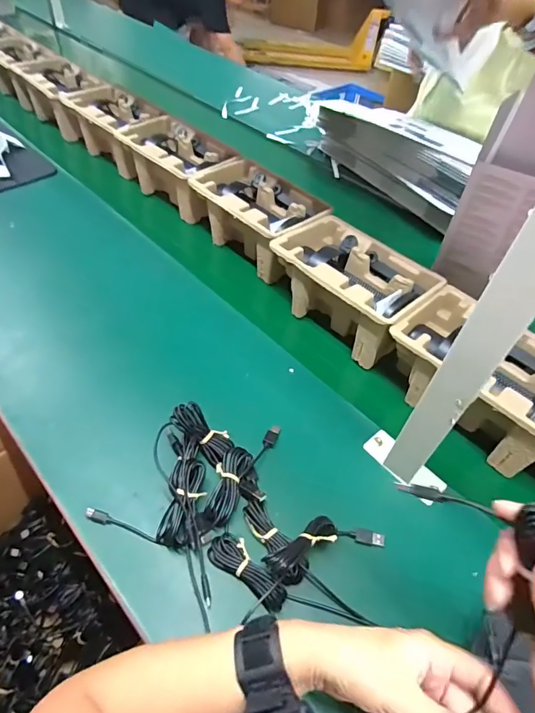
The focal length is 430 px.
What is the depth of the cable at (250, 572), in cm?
43.1
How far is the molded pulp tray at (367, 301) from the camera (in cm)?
66.9
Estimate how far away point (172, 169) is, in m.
0.814
